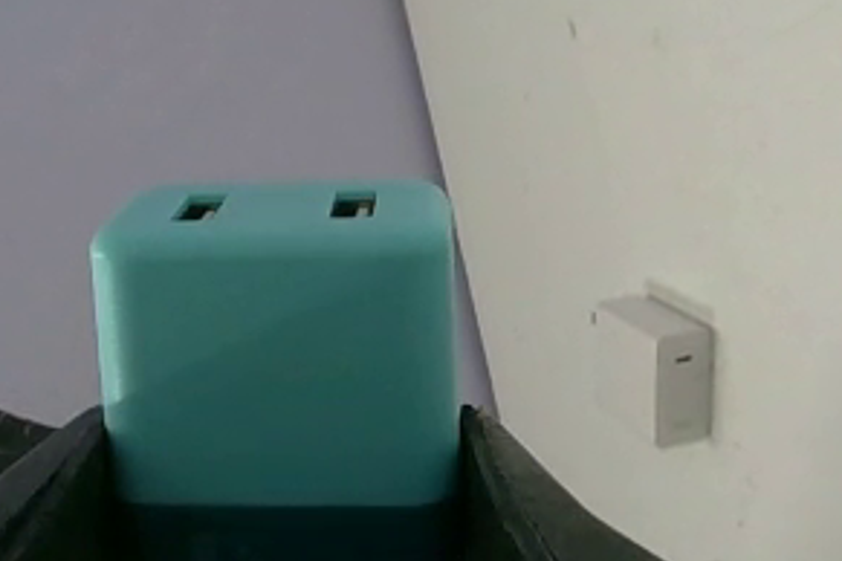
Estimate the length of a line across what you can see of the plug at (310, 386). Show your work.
True size ~ 3.9 cm
Edges: (104, 393), (456, 382)
Size in the image = sqrt((456 - 104)**2 + (393 - 382)**2) = 352 px
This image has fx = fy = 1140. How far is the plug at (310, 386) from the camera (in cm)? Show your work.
Depth = focal length * true size / size in the image = 1140 * 3.9 / 352 = 12.6 cm
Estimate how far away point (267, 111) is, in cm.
78.8
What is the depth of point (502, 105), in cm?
67.9
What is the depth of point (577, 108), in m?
0.59
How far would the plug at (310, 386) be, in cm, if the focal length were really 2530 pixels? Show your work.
Depth = focal length * true size / size in the image = 2530 * 3.9 / 352 = 28.0 cm
